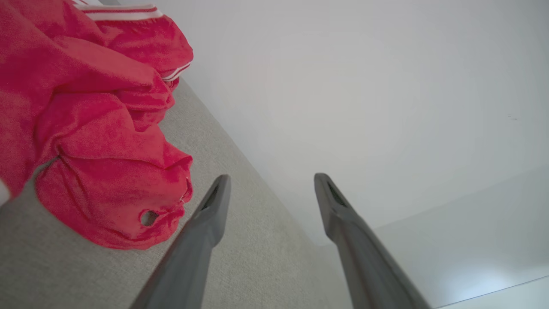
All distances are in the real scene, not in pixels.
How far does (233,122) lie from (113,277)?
1.363ft

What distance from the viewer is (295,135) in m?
0.559

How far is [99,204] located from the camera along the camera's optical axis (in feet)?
0.452

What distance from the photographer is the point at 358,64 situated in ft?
1.557

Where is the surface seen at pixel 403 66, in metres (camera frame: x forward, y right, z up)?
(0.482, 0.302, 0.193)

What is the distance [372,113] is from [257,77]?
307 mm

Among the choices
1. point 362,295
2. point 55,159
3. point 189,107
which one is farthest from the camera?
point 189,107

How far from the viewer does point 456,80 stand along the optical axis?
499 millimetres

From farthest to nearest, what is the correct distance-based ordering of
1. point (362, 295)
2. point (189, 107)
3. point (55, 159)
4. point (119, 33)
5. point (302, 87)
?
1. point (302, 87)
2. point (189, 107)
3. point (119, 33)
4. point (55, 159)
5. point (362, 295)

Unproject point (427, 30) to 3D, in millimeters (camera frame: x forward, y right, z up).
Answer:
(441, 335, 258)

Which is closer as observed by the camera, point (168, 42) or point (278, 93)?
point (168, 42)

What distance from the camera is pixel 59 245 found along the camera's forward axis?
0.433 feet

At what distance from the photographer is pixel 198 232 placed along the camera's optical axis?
0.247 ft

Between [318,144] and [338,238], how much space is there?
1.688ft

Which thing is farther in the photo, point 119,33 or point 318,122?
point 318,122

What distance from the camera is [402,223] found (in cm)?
77.8

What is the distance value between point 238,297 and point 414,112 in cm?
57.7

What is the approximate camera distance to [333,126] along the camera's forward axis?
55.2cm

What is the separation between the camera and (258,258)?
0.978ft

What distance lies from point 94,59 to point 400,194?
810mm

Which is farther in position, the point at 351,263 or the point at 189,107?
the point at 189,107

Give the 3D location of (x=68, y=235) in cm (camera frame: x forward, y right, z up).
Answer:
(13.8, -14.1, -5.9)

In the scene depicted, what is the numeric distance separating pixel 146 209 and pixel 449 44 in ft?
2.110
